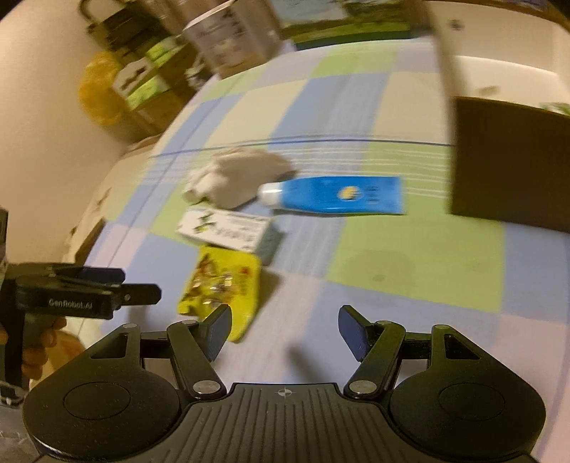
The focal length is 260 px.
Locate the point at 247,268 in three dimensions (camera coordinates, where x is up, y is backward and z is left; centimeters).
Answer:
(-1.8, -22.6, 3.1)

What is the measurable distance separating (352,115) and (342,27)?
29.8cm

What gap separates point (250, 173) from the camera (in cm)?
27.9

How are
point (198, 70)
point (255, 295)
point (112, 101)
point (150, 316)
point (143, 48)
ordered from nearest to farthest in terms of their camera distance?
point (255, 295), point (150, 316), point (198, 70), point (112, 101), point (143, 48)

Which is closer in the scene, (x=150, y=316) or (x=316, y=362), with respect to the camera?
(x=316, y=362)

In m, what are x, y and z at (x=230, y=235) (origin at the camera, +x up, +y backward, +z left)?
(0.011, -0.256, 0.052)

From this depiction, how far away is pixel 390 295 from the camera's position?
19.2 centimetres

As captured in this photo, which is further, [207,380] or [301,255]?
[301,255]

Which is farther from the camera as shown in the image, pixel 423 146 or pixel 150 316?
pixel 150 316

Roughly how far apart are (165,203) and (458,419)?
1.425 ft

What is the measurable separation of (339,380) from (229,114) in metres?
0.469

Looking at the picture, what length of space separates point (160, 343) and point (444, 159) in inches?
11.04

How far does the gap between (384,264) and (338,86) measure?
30.8 cm

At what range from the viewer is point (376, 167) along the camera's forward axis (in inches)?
10.18

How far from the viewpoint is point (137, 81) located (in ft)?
3.836

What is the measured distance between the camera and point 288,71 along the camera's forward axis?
460mm

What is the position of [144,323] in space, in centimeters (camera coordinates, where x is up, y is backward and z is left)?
(-9.3, -28.6, 17.1)

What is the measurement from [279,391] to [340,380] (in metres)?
0.140

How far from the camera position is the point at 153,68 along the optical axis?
1.168 m

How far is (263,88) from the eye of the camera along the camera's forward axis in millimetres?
458

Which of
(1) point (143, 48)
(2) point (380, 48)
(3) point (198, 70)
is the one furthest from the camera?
(1) point (143, 48)

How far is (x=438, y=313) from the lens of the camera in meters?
0.168

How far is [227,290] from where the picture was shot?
24.1 centimetres
